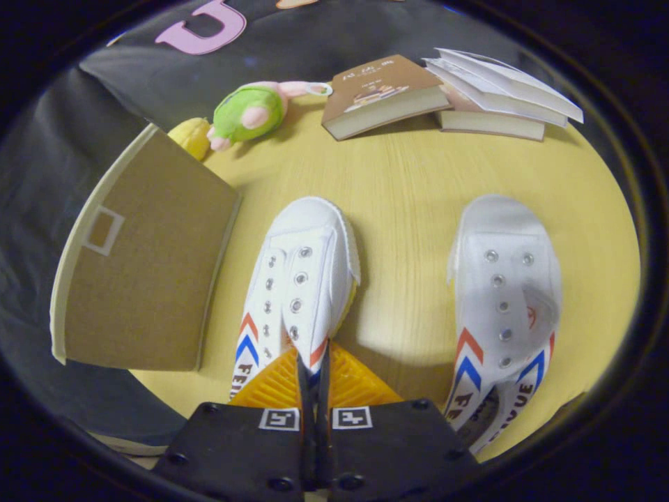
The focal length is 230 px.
Q: which of the storage box at pixel [143, 279] and the closed brown book at pixel [382, 94] does the camera see from farther away
A: closed brown book
Q: Depth ordering question: point [281, 390] in front of the yellow toy at pixel [192, 136] relative to the camera? True or false?
A: True.
Q: Between point [402, 166] and point [255, 119], which is at greater depth?
A: point [255, 119]
